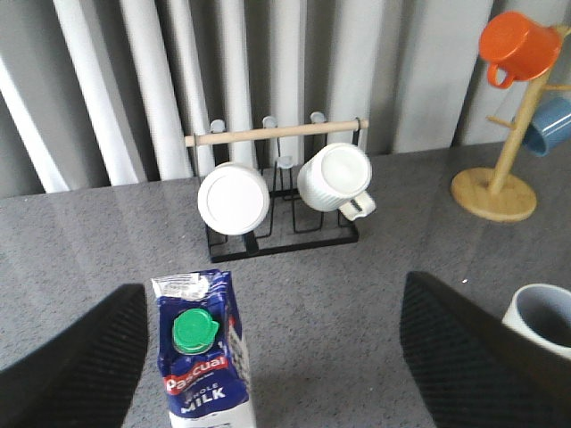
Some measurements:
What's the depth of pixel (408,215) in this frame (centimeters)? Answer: 71.3 centimetres
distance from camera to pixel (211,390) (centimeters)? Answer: 35.8 centimetres
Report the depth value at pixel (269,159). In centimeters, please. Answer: 80.7 centimetres
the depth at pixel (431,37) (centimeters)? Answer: 70.2 centimetres
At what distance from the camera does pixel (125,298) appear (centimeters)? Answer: 9.8 centimetres
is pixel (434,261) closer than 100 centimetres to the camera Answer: yes
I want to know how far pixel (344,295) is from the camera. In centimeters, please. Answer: 59.4 centimetres
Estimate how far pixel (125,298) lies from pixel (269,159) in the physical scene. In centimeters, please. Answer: 71.4 centimetres
